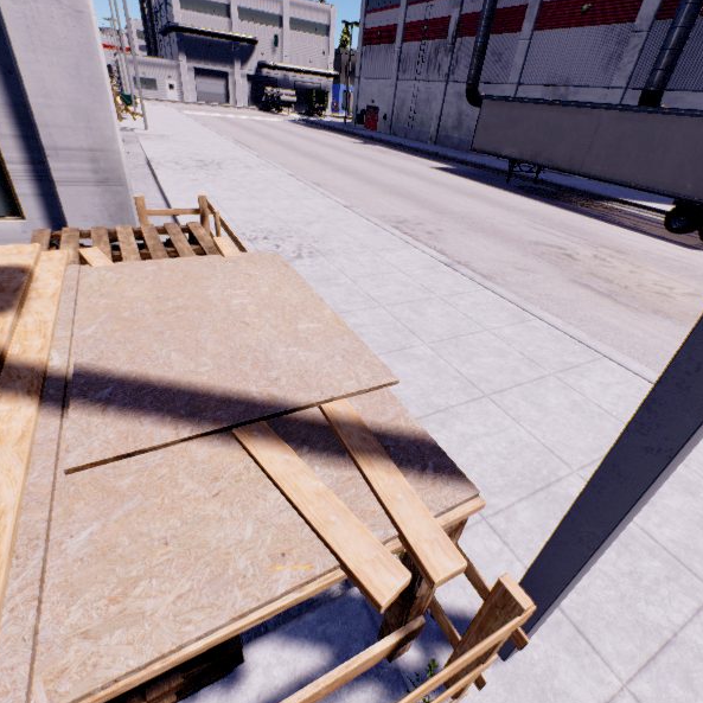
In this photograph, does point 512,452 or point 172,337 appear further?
point 512,452

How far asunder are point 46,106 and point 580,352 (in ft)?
26.9

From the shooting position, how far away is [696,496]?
371 centimetres

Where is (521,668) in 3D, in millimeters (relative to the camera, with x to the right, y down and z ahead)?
(1081, 2017, 2423)

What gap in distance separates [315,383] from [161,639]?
115 centimetres

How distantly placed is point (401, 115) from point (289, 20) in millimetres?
37239

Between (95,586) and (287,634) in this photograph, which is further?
(287,634)

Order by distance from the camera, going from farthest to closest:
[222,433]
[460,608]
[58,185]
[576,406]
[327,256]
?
[327,256] > [58,185] > [576,406] > [460,608] > [222,433]

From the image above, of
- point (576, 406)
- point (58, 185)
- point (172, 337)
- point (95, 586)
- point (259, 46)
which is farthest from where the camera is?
point (259, 46)

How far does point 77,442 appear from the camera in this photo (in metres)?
1.51

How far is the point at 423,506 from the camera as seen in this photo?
145cm

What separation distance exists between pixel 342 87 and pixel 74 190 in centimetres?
8803

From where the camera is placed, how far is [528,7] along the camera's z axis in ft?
83.9

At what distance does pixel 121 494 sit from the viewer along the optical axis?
1409mm

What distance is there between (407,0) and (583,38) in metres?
20.4

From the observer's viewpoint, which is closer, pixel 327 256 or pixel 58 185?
pixel 58 185

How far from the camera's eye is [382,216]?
12606mm

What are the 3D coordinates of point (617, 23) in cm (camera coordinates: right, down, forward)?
(1519, -1879, 2154)

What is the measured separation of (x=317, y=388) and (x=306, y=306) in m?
0.89

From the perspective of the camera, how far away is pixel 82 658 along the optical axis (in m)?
1.01

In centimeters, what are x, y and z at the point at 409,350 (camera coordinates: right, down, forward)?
(83, -2, 541)

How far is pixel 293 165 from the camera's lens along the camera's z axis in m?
19.5

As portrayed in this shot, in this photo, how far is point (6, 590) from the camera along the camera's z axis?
112 cm
